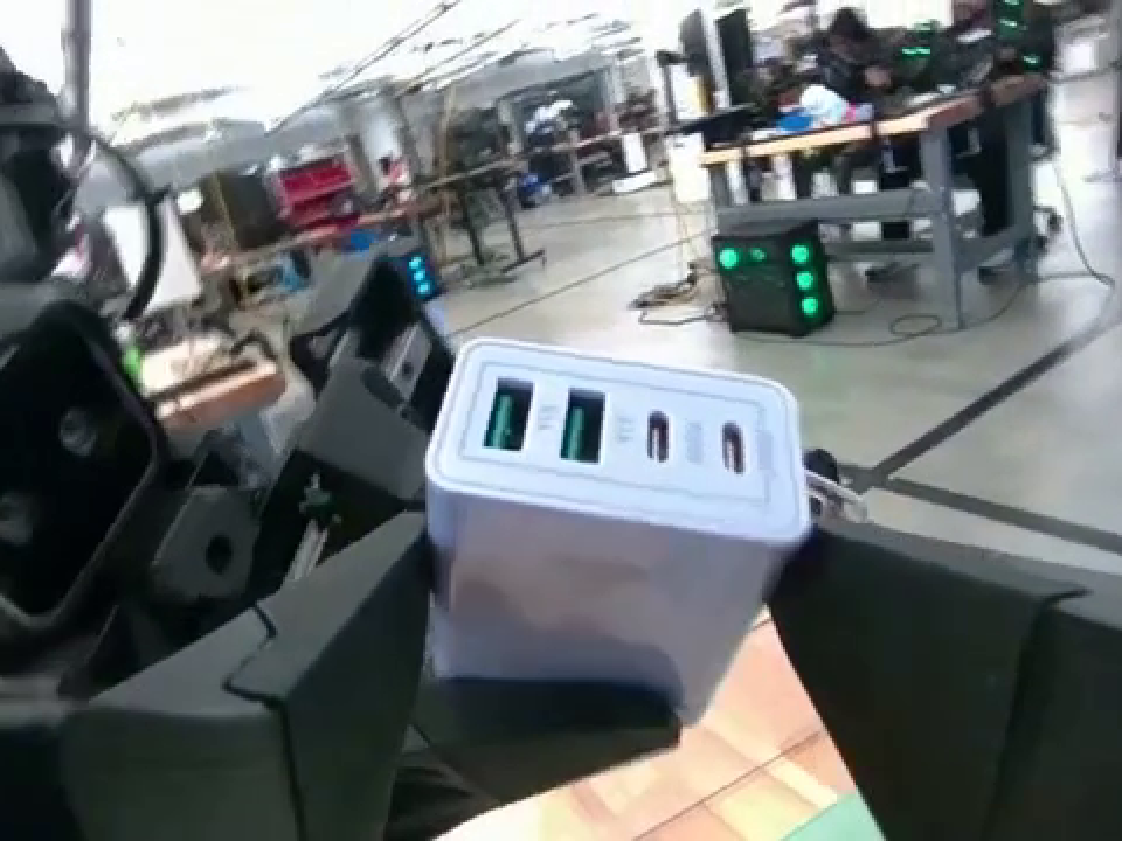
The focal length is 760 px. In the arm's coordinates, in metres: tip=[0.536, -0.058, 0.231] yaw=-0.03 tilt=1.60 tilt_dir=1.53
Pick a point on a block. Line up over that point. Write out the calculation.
Block: pixel (606, 550)
Going straight down, the gripper lands at: (610, 548)
Error right in the picture ≈ 0.001 m
Error up in the picture ≈ -0.017 m
Picture right, in the arm's axes = (cos(yaw), sin(yaw)) = (cos(-0.03), sin(-0.03)) = (1.000, -0.030)
Picture up, in the arm's axes = (-sin(yaw), cos(yaw)) = (0.030, 1.000)
Move = error right × picture right + error up × picture up = 0.001 × (1.000, -0.030) + (-0.017) × (0.030, 1.000) = (0.000, -0.017) m
Goal = tip + move = (0.536, -0.058) + (0.000, -0.017) = (0.536, -0.075) m
Distance to move = √(0.000² + (-0.017)²) = 0.017 m
Already lined up (within 0.02 m)? 0.017 < 0.02, so yes
